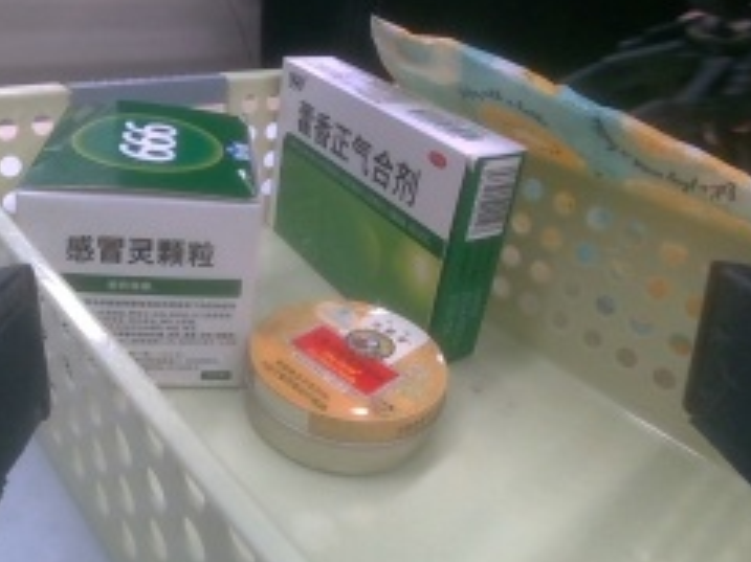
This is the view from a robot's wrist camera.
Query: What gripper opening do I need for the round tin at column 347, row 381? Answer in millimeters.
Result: around 66 mm
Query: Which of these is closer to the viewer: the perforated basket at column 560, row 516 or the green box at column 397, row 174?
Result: the perforated basket
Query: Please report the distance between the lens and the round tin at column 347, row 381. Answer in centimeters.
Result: around 22.7 cm
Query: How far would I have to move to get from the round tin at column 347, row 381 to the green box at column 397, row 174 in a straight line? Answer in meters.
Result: around 0.088 m
